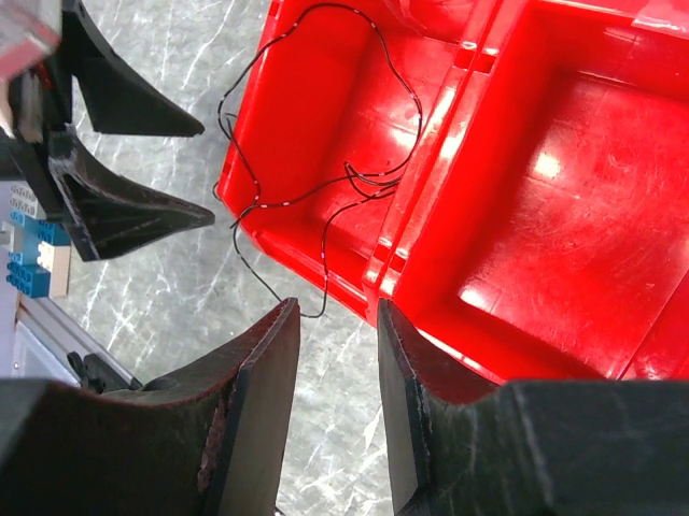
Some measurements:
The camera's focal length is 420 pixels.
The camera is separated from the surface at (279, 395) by 4.4 inches.
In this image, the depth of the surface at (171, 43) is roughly 15.3 inches.
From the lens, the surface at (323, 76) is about 10.3 inches away.
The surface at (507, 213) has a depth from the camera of 9.4 inches.
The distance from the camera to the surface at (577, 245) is 8.6 inches.
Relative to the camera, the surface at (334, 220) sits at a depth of 11.8 inches.
